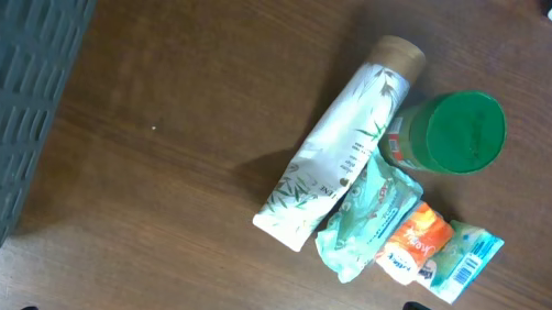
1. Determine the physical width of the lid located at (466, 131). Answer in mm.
64 millimeters
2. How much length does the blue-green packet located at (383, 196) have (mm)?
119 millimeters
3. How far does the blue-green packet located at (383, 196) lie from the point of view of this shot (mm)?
329 millimeters
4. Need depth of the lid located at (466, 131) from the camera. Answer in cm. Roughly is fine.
28 centimeters
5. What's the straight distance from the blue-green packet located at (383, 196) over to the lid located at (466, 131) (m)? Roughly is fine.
0.08 meters
